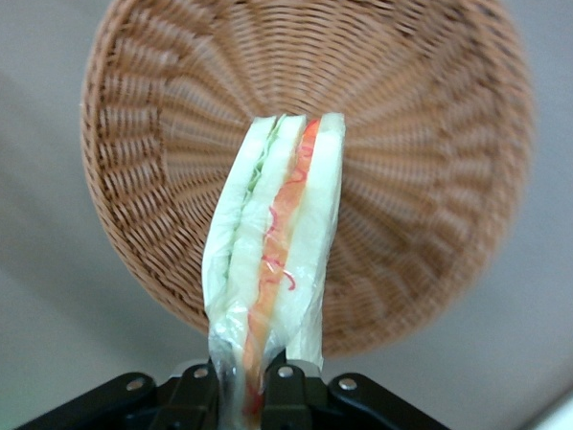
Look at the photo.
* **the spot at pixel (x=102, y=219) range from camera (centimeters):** 28.1
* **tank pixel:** Tank not found.
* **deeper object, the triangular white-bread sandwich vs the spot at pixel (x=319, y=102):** spot at pixel (x=319, y=102)
